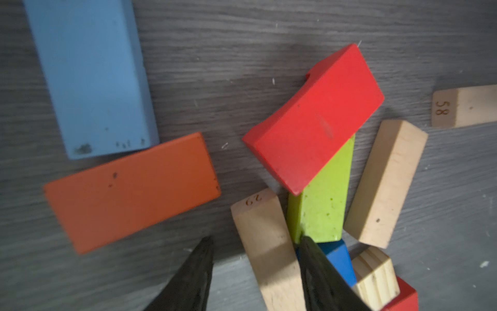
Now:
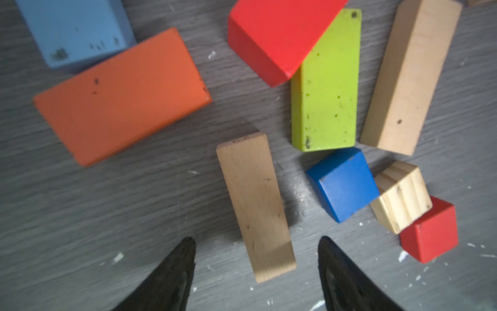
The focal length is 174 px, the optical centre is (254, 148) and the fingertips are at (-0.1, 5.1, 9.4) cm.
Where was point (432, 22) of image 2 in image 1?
[406, 145]
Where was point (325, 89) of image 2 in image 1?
[321, 192]
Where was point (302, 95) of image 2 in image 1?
[302, 195]
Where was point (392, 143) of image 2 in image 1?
[371, 238]
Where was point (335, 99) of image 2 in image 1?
[328, 201]
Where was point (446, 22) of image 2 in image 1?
[417, 146]
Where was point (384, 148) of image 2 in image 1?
[364, 242]
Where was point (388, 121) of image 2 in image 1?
[369, 220]
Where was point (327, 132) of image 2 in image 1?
[318, 228]
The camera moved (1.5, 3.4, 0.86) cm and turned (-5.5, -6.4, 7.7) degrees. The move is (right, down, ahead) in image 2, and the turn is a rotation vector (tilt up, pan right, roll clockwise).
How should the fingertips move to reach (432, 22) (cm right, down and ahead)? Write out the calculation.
In image 1: (406, 145)
Lens distortion: small, but non-square pixels can throw off triangulation
Estimated depth ≈ 8.7 cm
Right of the camera ≈ 9.0 cm
Down from the camera ≈ -5.9 cm
From the fingertips = (right, down, depth) - fingertips = (9.0, -5.9, 8.7) - (-0.1, 5.1, 9.4) = (9.1, -11.0, -0.7) cm
Between the fingers? no
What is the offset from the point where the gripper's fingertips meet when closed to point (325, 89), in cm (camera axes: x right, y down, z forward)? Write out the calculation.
In image 1: (321, 192)
Lens distortion: small, but non-square pixels can throw off triangulation
Estimated depth ≈ 8.2 cm
Right of the camera ≈ 3.3 cm
Down from the camera ≈ -2.6 cm
From the fingertips = (right, down, depth) - fingertips = (3.3, -2.6, 8.2) - (-0.1, 5.1, 9.4) = (3.4, -7.7, -1.2) cm
Between the fingers? no
